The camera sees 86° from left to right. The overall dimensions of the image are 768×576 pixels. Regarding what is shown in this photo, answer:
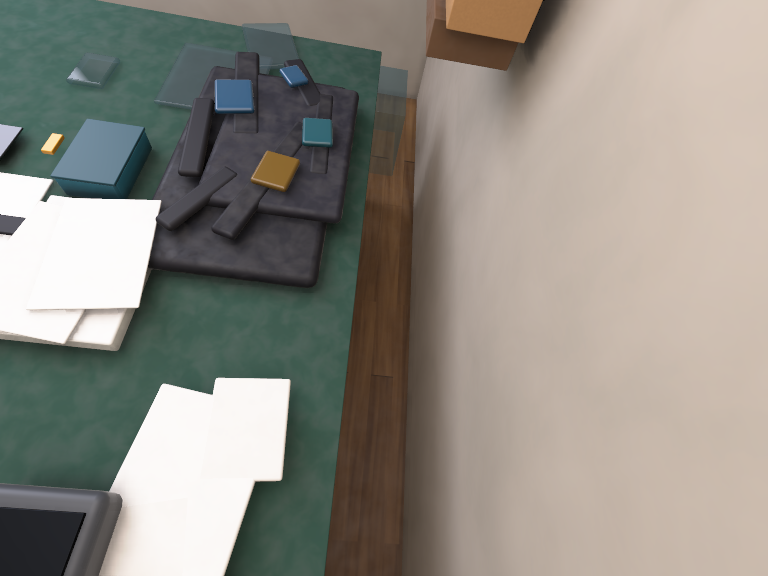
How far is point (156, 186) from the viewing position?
1043 mm

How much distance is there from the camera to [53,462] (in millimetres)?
722

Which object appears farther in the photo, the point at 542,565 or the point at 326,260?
the point at 326,260

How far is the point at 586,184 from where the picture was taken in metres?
0.540

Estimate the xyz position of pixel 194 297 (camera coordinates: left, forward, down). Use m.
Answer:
(0.419, 0.911, 0.021)

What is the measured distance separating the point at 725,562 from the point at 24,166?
143.2 centimetres

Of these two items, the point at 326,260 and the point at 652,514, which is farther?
the point at 326,260

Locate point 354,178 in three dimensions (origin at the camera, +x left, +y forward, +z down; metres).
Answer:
(0.083, 1.154, -0.307)

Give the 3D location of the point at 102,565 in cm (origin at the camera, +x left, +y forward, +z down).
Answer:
(42.3, 61.8, 41.7)

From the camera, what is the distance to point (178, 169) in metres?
0.987

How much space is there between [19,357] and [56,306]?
0.121 m

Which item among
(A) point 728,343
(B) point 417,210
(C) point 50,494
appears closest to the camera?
(A) point 728,343

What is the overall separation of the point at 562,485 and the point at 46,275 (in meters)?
0.992

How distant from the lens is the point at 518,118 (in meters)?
0.811

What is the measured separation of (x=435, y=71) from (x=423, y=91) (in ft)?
1.146

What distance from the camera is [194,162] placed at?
3.282 ft

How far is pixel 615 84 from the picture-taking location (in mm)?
504

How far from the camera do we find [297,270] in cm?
93.0

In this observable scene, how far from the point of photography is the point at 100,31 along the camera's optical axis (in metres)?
1.307

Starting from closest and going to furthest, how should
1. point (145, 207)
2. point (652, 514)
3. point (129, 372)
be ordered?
point (652, 514) → point (129, 372) → point (145, 207)

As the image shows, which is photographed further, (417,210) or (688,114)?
(417,210)

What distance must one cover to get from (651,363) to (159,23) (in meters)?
1.694

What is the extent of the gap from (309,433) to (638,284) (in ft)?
2.065
